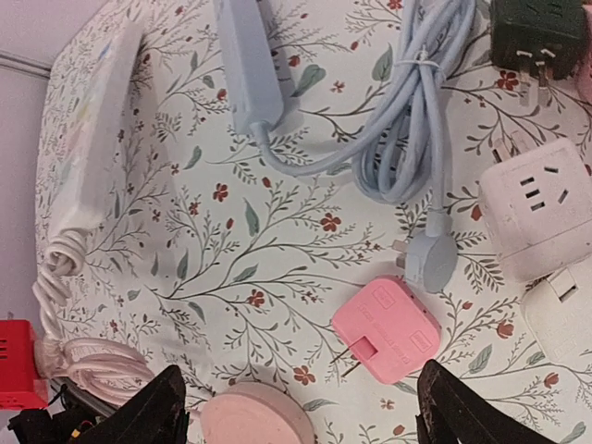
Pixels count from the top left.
Find out if the spot at pixel [387, 254] is farther than 300 millimeters from the camera
Answer yes or no.
no
How far away from the viewer does the spot at pixel [169, 171] sit? Give it in millimeters. Just the number.
303
I want to know how far the spot at pixel [515, 14] is from the camera. Give it in millimeters. Just the number.
117
How far is it from the spot at pixel [258, 270] over to the spot at pixel [387, 254]? Give it in millimeters. Just the number.
104
Is the spot at pixel [179, 400] at less than 58 millimeters from the camera? Answer yes or no.
no
which of the spot at pixel [471, 257] and the spot at pixel [105, 61] does the camera see from farther away
spot at pixel [105, 61]
How far apart, point to point, are the spot at pixel [515, 14] and the spot at pixel [179, 400]? Give it in millimeters. Just the number.
235
